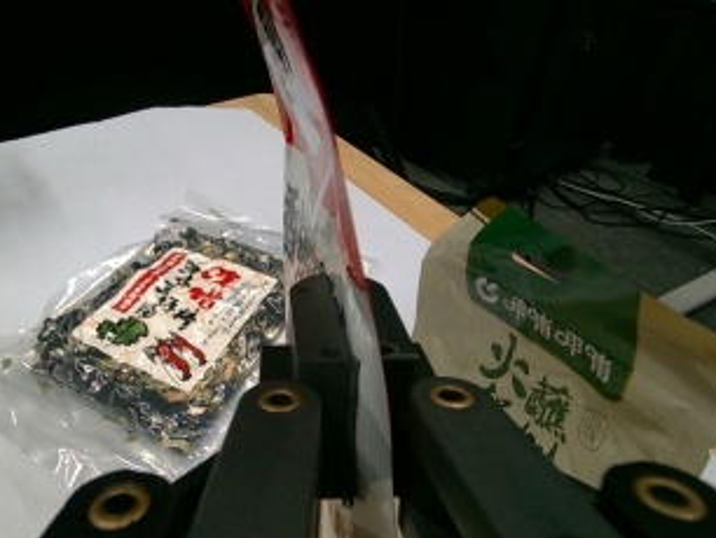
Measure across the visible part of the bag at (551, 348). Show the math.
True span ≈ 12.4 cm
Edges: (421, 266), (710, 448)
Span in pixels = √((710 - 421)² + (448 - 266)²) = 342 px
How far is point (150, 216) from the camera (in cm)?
49.0
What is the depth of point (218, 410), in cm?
31.0
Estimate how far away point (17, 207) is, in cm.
50.0
